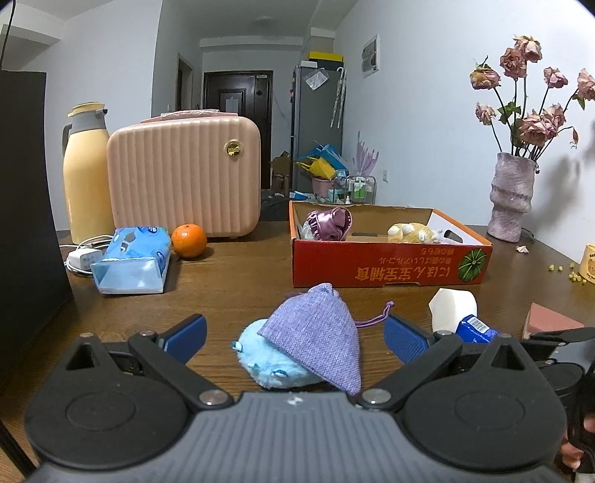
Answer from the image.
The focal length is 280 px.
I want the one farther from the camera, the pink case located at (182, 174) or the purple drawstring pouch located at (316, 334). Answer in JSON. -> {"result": "pink case"}
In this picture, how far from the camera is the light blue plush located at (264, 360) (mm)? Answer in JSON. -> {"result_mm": 201}
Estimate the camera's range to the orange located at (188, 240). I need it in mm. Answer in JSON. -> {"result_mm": 438}
